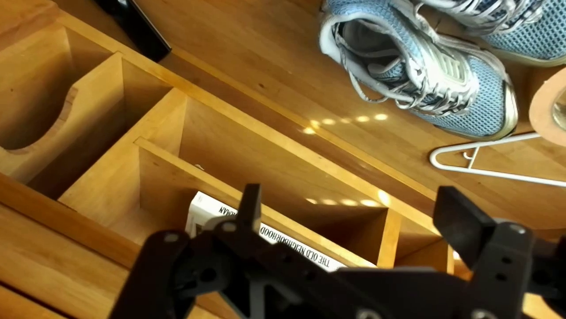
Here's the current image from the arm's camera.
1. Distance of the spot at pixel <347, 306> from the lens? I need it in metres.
It's roughly 0.071 metres from the lens.
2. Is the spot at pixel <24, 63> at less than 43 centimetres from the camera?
Yes
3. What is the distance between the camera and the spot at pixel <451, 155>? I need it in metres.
The depth is 0.485 metres.
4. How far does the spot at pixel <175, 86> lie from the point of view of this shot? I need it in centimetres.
Its depth is about 35.3 centimetres.
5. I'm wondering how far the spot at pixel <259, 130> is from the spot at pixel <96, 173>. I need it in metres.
approx 0.163 metres
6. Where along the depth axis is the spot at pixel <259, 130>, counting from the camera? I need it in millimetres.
I'd estimate 360 millimetres.
